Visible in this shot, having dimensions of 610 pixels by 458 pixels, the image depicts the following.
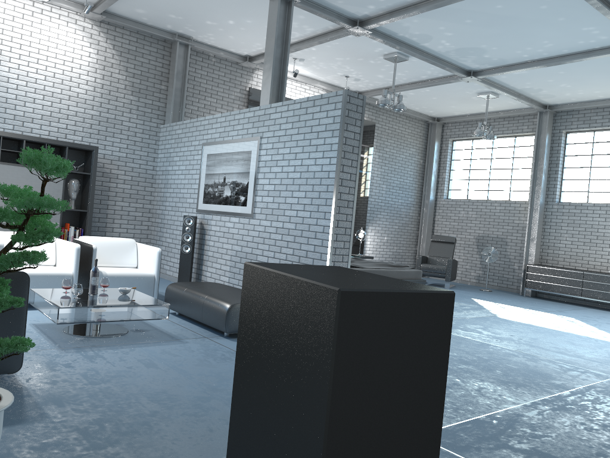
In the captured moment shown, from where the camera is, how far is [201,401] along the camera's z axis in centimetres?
312

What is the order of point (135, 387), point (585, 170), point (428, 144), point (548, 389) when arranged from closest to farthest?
point (135, 387)
point (548, 389)
point (585, 170)
point (428, 144)

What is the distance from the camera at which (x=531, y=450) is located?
2.84 meters

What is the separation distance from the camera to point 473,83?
9.94m

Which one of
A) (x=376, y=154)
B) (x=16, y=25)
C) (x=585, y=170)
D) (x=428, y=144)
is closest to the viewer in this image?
(x=16, y=25)

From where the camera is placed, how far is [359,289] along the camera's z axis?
1.74 feet

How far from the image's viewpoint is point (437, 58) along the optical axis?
8.67 metres

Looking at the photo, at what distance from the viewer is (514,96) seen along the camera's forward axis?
33.4ft

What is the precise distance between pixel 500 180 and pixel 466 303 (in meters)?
4.44

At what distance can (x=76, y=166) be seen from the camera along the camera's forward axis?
769cm

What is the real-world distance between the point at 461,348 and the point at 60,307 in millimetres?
3687

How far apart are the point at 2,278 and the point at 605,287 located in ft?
32.9

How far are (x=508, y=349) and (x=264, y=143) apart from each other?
3.62 m

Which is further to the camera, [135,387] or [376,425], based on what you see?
[135,387]

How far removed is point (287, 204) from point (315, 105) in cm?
114

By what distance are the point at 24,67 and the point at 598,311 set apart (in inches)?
403

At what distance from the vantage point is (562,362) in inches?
199

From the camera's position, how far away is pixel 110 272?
5654 mm

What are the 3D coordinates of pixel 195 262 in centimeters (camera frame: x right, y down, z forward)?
(-159, 49, 766)

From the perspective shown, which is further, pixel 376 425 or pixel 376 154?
pixel 376 154

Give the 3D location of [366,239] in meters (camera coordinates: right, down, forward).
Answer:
(1.41, 0.24, 12.23)

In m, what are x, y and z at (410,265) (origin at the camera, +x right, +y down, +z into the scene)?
(2.65, 0.91, 13.30)

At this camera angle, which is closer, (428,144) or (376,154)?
(376,154)
